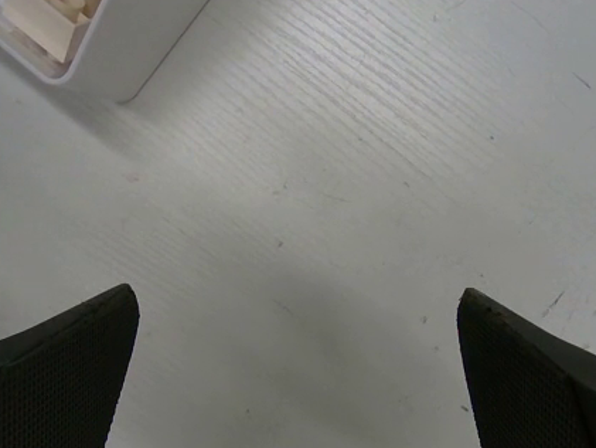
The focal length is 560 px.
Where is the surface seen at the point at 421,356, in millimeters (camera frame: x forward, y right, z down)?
(279, 63, 68)

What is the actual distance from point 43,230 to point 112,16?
13.1 centimetres

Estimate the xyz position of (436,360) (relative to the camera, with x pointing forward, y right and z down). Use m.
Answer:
(0.279, 0.071, 0.070)

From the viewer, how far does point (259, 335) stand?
0.919 feet

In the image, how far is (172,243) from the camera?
27.7 cm

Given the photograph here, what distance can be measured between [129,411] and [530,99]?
0.255 meters

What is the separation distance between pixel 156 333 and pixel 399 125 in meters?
0.159

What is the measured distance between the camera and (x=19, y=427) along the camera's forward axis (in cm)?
9.4

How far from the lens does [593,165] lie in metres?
0.269

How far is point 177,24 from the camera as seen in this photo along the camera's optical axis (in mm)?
251

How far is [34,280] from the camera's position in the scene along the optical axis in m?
0.280

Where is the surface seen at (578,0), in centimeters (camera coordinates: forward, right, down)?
(26.3, 13.5, -10.8)

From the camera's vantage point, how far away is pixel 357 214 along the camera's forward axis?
0.899ft

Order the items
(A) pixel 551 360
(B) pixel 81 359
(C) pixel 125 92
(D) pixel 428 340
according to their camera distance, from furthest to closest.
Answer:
1. (D) pixel 428 340
2. (C) pixel 125 92
3. (B) pixel 81 359
4. (A) pixel 551 360

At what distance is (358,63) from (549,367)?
0.206 meters

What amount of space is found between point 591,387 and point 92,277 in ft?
0.809

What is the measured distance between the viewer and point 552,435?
3.40 inches

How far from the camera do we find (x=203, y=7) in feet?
0.877

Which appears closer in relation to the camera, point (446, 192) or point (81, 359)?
point (81, 359)

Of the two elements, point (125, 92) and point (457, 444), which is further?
point (457, 444)

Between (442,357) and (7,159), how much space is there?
0.237 metres

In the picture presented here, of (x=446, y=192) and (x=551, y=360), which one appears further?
(x=446, y=192)

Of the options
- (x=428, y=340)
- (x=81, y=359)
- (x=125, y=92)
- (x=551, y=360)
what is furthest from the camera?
(x=428, y=340)
